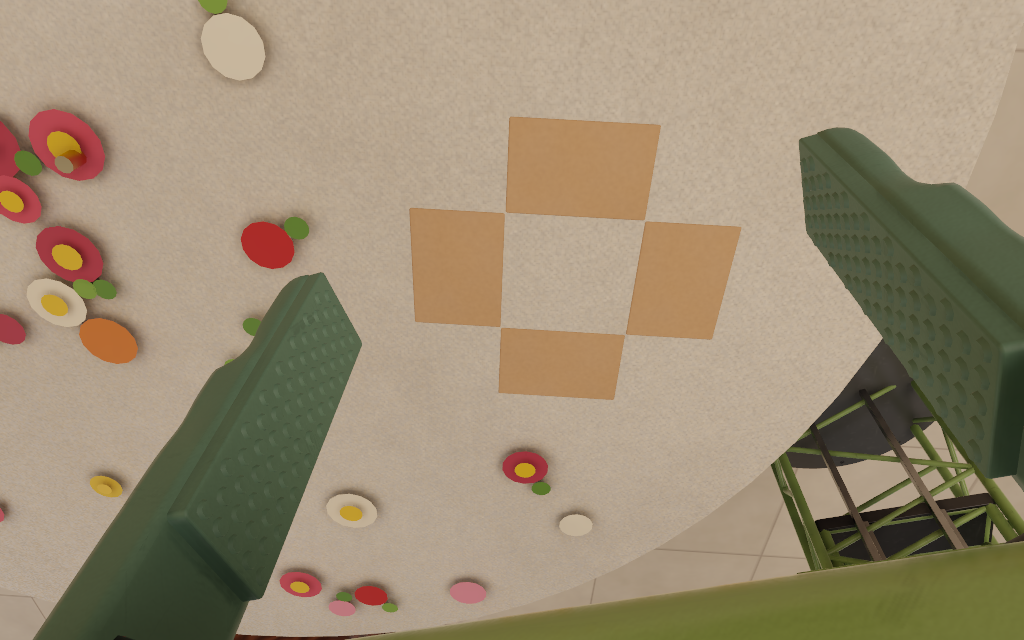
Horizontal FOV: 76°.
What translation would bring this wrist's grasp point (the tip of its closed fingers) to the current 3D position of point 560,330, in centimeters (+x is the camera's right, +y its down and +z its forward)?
(4.1, 2.6, 53.3)

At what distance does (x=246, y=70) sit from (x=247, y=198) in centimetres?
12.1

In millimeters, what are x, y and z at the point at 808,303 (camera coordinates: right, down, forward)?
(294, -16, 647)

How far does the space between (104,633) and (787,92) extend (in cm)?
57.8

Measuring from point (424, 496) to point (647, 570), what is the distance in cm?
150.8

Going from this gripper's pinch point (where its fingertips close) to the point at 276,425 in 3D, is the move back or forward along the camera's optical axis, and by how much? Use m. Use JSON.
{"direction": "back", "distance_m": 0.026}

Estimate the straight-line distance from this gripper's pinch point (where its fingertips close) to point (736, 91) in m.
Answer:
0.462

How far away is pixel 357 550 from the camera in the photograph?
0.902 meters

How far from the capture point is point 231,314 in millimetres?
686

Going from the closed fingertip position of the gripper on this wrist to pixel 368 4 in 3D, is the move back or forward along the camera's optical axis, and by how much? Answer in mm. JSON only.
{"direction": "forward", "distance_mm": 367}

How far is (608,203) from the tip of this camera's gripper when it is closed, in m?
0.466

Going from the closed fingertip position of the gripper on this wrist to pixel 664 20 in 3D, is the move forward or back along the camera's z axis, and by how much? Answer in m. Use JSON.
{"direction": "forward", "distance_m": 0.364}

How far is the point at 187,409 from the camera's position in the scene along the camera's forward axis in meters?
0.766

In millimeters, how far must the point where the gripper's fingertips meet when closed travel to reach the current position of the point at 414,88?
449

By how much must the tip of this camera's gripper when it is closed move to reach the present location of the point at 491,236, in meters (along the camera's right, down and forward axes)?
(-0.029, -0.065, 0.475)

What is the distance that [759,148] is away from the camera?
56.2 centimetres

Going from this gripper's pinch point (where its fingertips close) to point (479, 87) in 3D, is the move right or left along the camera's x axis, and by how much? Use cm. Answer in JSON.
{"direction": "left", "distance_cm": 3.7}

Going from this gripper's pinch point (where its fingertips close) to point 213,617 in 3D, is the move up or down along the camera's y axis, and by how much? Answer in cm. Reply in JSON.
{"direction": "down", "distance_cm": 6.0}

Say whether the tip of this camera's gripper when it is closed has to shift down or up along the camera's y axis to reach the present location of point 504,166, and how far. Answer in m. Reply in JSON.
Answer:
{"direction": "up", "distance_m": 0.122}

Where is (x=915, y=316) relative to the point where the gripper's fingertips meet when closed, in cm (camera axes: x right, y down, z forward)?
(4.7, 1.4, -5.3)
